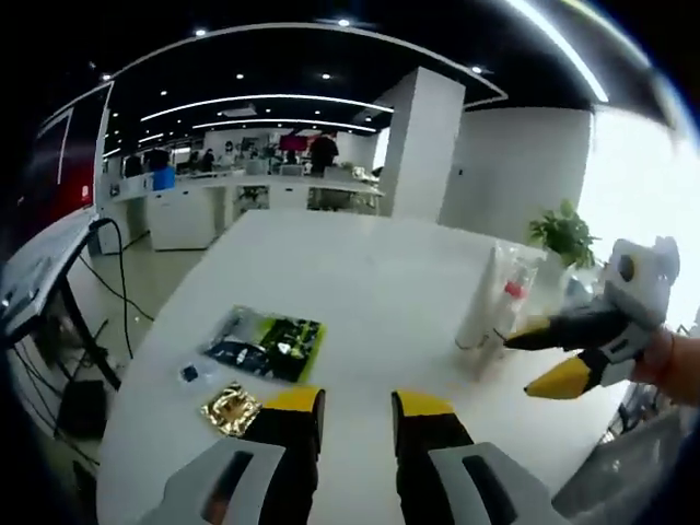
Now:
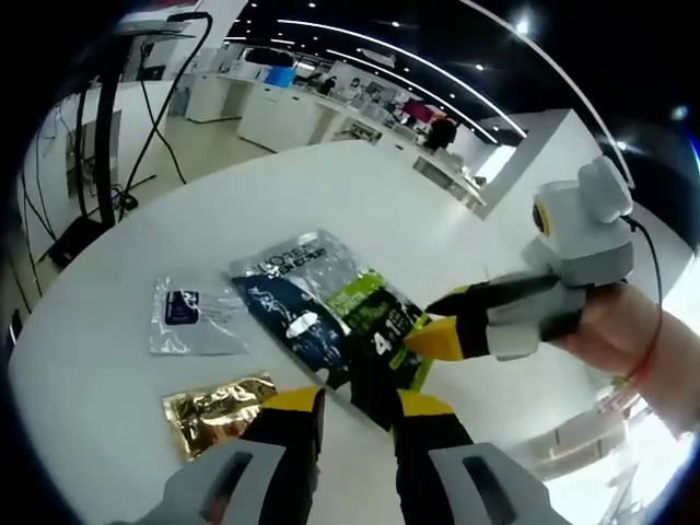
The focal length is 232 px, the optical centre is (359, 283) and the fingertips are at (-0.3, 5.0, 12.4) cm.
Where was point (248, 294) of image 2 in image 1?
[215, 355]
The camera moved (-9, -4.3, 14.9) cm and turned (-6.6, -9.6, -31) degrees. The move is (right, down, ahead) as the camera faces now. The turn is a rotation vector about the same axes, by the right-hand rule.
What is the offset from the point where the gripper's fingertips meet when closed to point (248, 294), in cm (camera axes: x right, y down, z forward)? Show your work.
Match in image 1: (215, 355)
Lens distortion: too large to triangulate
Depth ~ 14.1 cm
Right of the camera ~ -7.4 cm
Down from the camera ~ 0.7 cm
From the fingertips = (right, down, depth) - fingertips = (-7.4, 0.7, 14.1) - (-0.3, 5.0, 12.4) = (-7.1, -4.3, 1.7) cm
Between the fingers? no
